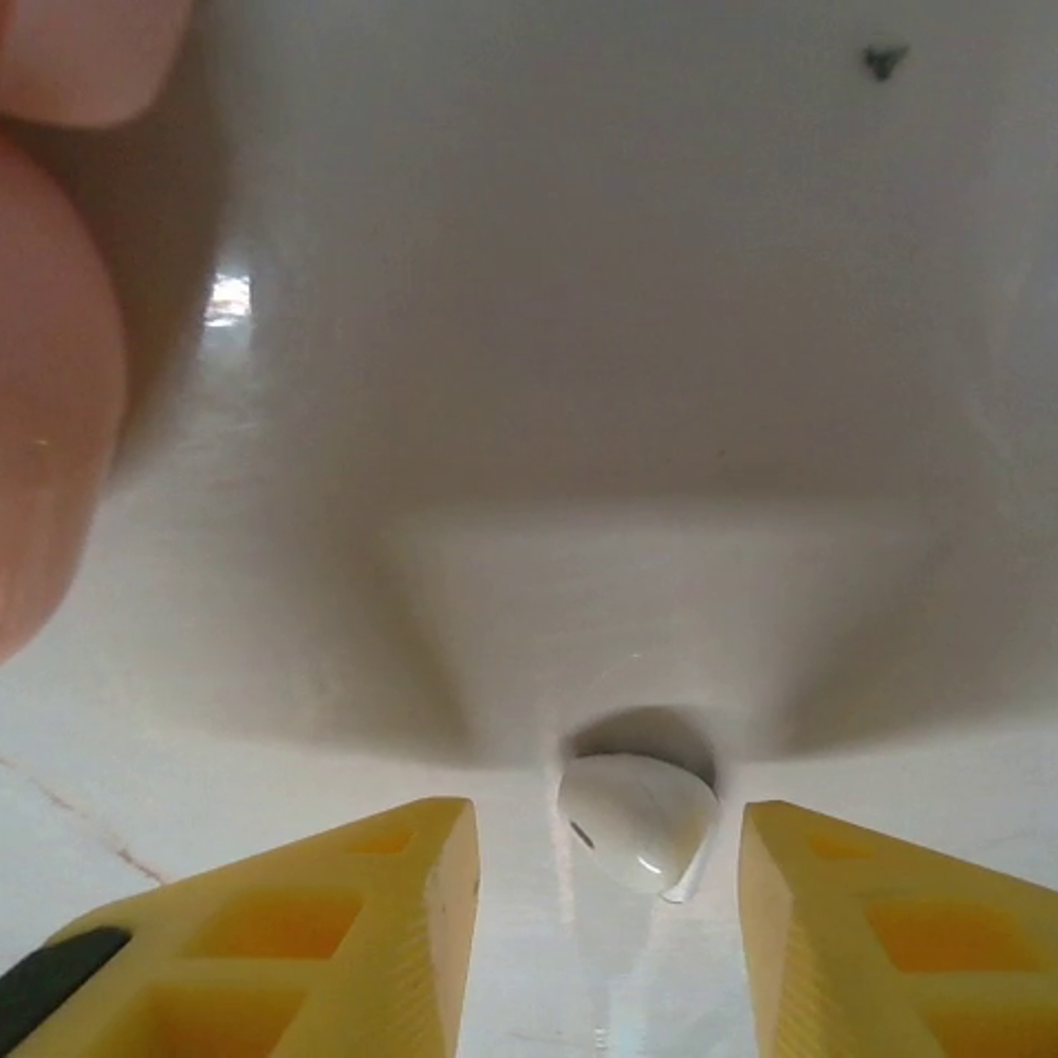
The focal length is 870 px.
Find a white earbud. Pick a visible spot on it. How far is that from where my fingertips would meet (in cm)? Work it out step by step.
Where the fingertips would meet: pixel (609, 838), depth ~ 9.4 cm
White earbud: pixel (642, 814), depth ~ 8.9 cm
Ahead = object depth - fingertip depth = 8.9 - 9.4 = -0.5 cm
Right of the fingertips ~ 0.3 cm
Down from the fingertips ~ -0.4 cm
Total distance = sqrt(ahead**2 + right**2 + down**2) = sqrt((-0.5)**2 + 0.3**2 + (-0.4)**2) = 0.7 cm
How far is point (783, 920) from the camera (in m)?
0.073
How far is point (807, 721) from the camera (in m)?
0.095
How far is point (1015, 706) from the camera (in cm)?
9.3
